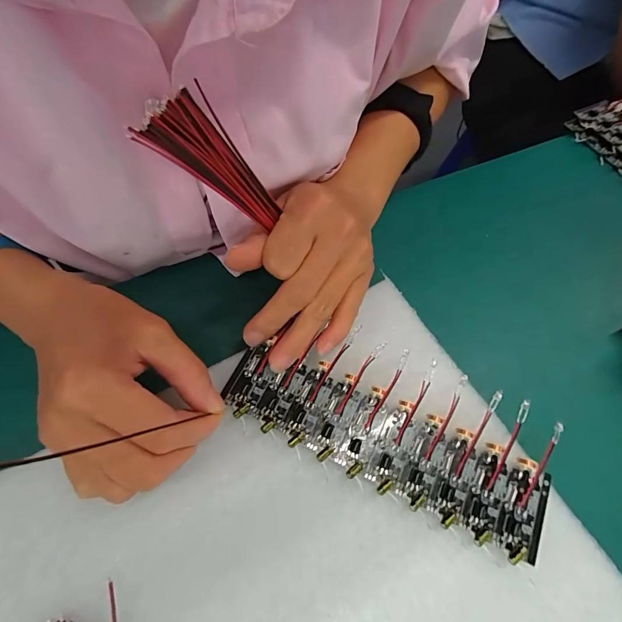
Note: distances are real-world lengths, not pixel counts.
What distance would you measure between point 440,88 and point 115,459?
0.33 m

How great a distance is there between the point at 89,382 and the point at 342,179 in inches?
7.04

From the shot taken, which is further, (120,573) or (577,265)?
(577,265)

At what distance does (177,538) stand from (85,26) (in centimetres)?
21.7

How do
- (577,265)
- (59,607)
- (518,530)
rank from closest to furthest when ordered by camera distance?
(59,607)
(518,530)
(577,265)

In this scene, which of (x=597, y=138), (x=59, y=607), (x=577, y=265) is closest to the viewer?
(x=59, y=607)

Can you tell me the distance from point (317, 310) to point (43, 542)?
6.23 inches

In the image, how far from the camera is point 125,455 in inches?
5.91

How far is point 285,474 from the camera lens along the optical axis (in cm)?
18.0

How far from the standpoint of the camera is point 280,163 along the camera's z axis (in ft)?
0.65

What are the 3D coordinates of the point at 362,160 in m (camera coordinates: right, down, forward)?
(0.034, -0.099, 0.247)

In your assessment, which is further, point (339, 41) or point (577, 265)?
point (577, 265)

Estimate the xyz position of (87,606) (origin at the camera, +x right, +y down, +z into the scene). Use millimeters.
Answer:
(-90, 120, 152)

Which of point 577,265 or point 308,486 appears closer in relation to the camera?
point 308,486

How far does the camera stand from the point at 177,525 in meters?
0.17

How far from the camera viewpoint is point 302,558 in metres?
0.17

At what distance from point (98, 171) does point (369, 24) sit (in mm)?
153

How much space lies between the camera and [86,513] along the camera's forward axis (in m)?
0.17

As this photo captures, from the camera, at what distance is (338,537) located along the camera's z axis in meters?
0.17

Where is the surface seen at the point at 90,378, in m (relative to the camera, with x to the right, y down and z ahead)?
(-0.084, 0.026, 0.142)

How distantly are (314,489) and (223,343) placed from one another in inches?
3.87

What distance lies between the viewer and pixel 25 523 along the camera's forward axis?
6.50 inches

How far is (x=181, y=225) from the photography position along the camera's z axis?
206 mm
